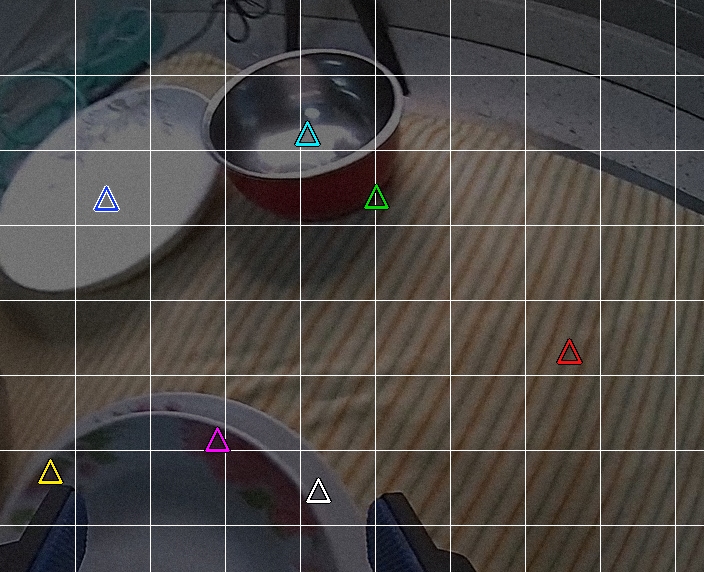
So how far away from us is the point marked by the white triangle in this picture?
19.9 cm.
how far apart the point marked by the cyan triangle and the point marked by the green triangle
5.7 cm.
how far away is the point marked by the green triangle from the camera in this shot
30.9 cm.
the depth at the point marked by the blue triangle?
35.2 cm.
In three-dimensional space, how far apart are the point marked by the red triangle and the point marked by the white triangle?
13.6 cm.
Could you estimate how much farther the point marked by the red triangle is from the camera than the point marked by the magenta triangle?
3.5 cm.
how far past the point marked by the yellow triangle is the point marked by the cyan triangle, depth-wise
10.2 cm.
